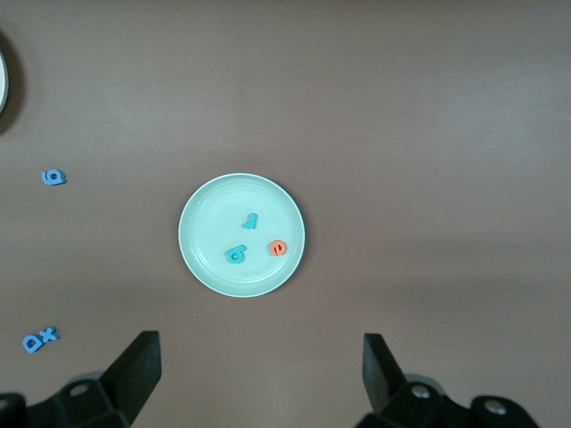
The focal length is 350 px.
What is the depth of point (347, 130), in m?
0.534
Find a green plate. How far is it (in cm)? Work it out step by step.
Position in the image: (202, 236)
Endpoints: (178, 235), (305, 235)
Size in the image = 305 − 178 = 127 px
Actual size ≈ 20.0 cm
Depth = focal length × actual size / size in the image = 350 × 20.0 / 127 = 55.1 cm
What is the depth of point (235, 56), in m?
0.526
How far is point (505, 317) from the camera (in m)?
0.565
